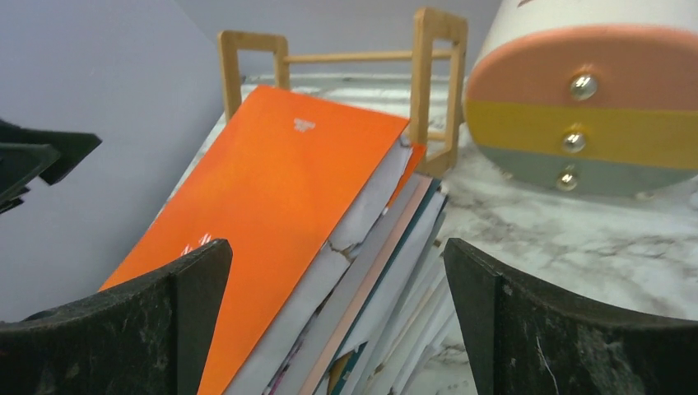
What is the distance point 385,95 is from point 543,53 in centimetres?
41.5

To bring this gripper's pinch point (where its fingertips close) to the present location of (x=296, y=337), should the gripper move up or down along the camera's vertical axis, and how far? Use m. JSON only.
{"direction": "down", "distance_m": 0.064}

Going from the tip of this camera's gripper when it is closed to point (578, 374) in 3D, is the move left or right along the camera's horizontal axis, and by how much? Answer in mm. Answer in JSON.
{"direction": "right", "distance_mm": 48}

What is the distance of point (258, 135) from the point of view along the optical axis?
28.8 cm

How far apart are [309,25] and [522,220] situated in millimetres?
521

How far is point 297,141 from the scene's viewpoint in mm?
262

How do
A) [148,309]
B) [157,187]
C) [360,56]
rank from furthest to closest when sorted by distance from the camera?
[157,187]
[360,56]
[148,309]

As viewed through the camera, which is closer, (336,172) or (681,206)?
(336,172)

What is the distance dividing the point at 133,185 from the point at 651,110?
2.952 feet

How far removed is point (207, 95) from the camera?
906 mm

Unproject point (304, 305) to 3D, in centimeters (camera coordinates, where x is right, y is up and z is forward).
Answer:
(-2.8, -6.3, 21.3)

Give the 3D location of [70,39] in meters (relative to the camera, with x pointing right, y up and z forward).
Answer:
(-0.528, 0.302, 0.661)

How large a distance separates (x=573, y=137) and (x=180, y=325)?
376mm

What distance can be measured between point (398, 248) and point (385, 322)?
7.1 cm

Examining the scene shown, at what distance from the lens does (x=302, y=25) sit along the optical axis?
69.3 cm

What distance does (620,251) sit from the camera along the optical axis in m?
0.410

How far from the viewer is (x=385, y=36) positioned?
62.9 cm

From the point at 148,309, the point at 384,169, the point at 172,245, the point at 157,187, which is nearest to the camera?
the point at 148,309

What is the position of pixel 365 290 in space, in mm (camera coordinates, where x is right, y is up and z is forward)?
(10, -65, 257)

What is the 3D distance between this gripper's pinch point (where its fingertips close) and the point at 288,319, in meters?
0.084

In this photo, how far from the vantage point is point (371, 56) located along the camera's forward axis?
0.566 metres

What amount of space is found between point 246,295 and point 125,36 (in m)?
0.771

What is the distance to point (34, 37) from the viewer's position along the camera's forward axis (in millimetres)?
622

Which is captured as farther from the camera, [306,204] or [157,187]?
[157,187]

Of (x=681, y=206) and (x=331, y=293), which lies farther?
(x=681, y=206)

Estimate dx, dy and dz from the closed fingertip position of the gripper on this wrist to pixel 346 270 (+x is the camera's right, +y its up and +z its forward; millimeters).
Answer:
(3, -27, 79)

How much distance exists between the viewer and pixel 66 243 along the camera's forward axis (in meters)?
0.718
